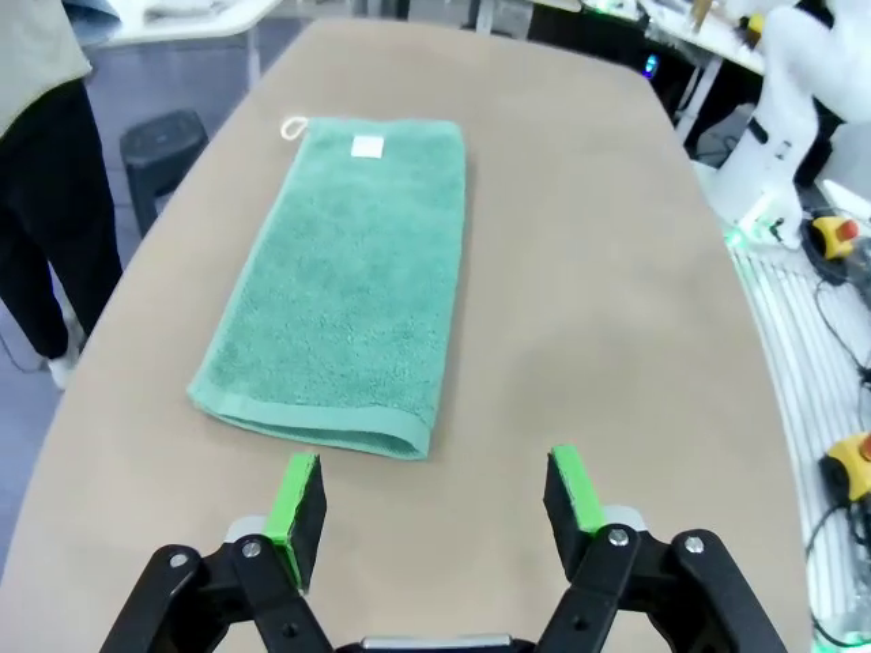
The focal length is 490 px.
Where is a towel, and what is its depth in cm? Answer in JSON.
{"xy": [342, 279], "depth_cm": 39.1}
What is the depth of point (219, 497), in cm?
28.3
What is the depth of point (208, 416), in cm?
31.4
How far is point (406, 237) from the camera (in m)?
0.428
